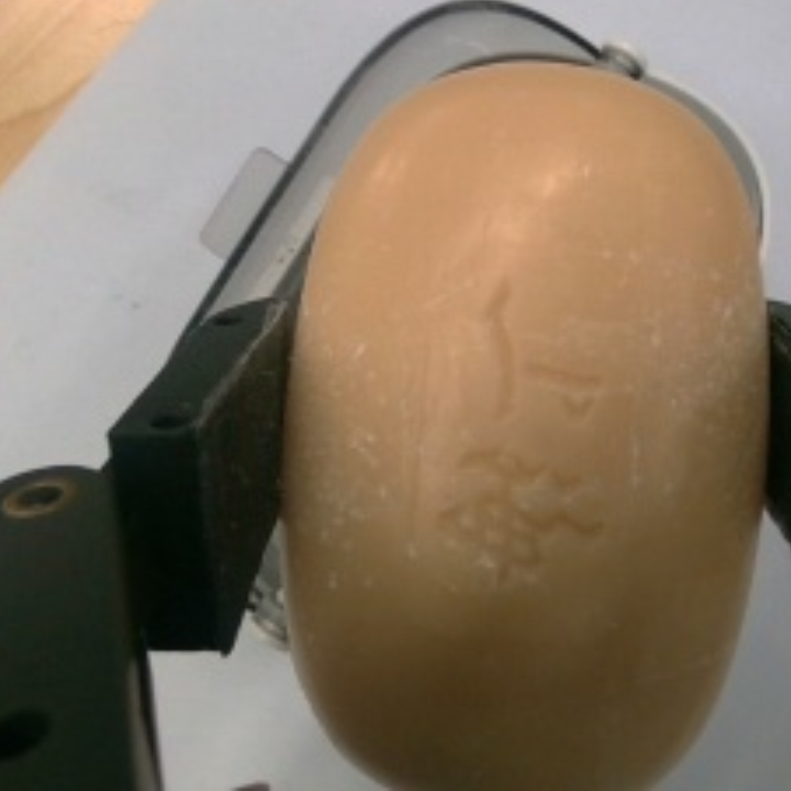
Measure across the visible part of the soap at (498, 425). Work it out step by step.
True span ~ 5.8 cm
Opposite edges: (288, 419), (764, 434)
Span in pixels = sqrt((764 - 288)**2 + (434 - 419)**2) = 476 px
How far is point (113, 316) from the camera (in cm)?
20.4
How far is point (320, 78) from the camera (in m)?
0.21
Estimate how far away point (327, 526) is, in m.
0.09
